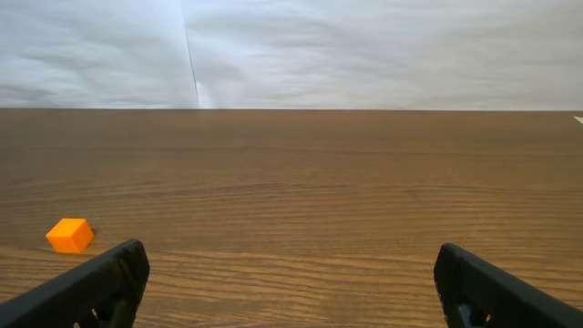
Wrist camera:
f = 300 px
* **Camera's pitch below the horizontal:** 33 degrees
